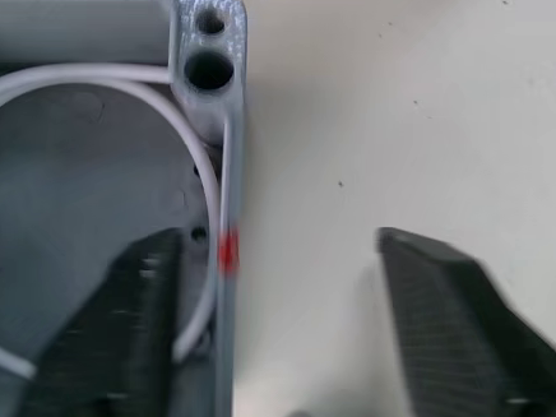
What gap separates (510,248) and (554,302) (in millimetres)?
15

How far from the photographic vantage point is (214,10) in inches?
2.79

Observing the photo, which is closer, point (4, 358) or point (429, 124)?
point (4, 358)

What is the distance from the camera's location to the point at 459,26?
11.9 cm

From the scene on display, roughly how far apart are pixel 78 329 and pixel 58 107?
56mm

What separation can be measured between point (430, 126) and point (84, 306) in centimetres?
8.5

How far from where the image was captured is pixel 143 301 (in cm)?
6.8

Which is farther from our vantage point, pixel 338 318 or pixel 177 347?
pixel 338 318

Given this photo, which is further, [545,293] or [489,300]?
[545,293]

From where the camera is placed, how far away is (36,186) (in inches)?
3.96

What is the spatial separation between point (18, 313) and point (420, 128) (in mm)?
97

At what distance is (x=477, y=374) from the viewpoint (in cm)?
6.7

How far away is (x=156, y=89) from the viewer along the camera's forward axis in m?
0.095

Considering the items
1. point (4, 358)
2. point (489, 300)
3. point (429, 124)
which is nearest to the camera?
point (489, 300)

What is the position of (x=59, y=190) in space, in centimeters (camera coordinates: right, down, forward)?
(-4.6, -0.4, 10.1)

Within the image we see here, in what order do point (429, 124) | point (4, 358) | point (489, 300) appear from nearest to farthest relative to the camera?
1. point (489, 300)
2. point (4, 358)
3. point (429, 124)

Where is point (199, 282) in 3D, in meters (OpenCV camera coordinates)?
(-0.016, 0.015, 0.100)

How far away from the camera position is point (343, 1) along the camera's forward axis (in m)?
0.117

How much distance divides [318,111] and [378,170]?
0.019 m

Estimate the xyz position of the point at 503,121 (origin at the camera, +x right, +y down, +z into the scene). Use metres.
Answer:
(0.051, -0.020, 0.119)

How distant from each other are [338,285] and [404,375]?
27 mm

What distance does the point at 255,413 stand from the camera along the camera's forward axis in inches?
4.30

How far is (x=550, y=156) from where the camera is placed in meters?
0.119
